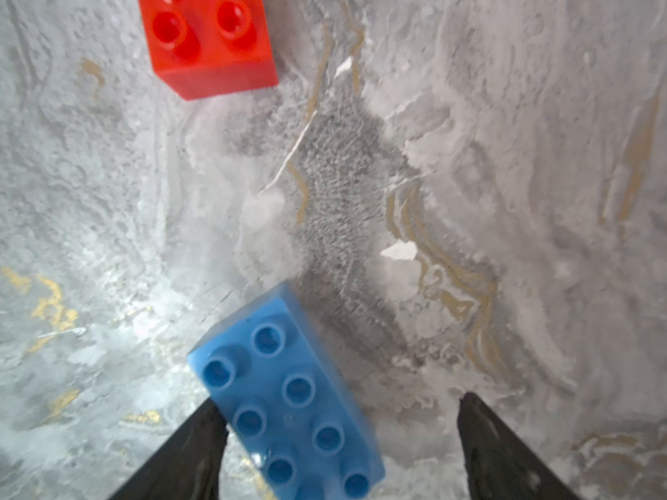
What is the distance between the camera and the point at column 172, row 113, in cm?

~10.2 centimetres.

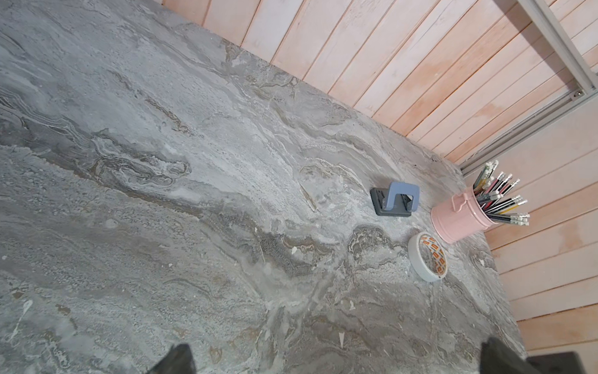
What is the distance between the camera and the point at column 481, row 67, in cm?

~62.4 centimetres.

